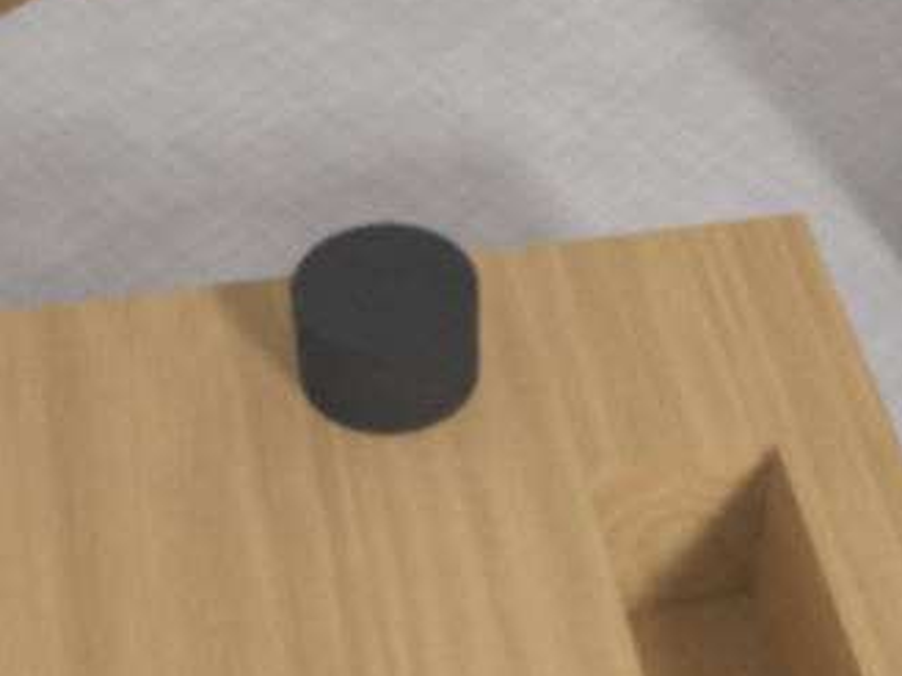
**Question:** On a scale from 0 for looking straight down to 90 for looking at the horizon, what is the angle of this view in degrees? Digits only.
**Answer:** 46

